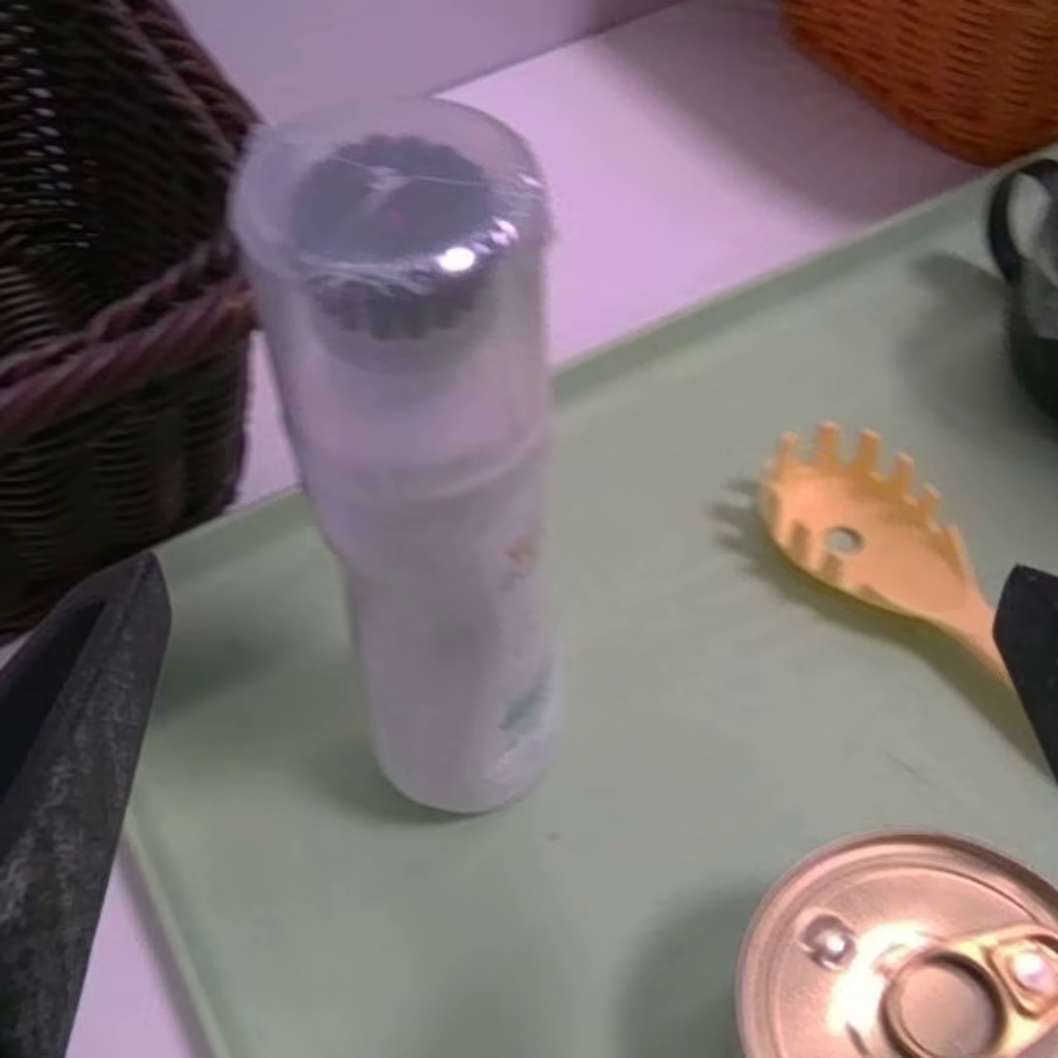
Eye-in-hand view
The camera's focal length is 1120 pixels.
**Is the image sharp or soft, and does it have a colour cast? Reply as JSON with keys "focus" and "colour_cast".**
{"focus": "soft", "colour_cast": "pinkish-purple"}

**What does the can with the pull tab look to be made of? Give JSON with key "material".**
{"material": "metal"}

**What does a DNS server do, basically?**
It translates domain names into IP addresses.

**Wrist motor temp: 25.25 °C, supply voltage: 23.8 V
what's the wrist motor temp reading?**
The wrist motor temperature is 25.25 °C.

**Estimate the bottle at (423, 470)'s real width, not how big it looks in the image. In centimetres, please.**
3.8

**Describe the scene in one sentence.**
A gripper is over a green tray holding a tall translucent bottle-like container, an orange pasta server, a pull-tab can and a dark object at the edge, with woven baskets behind.

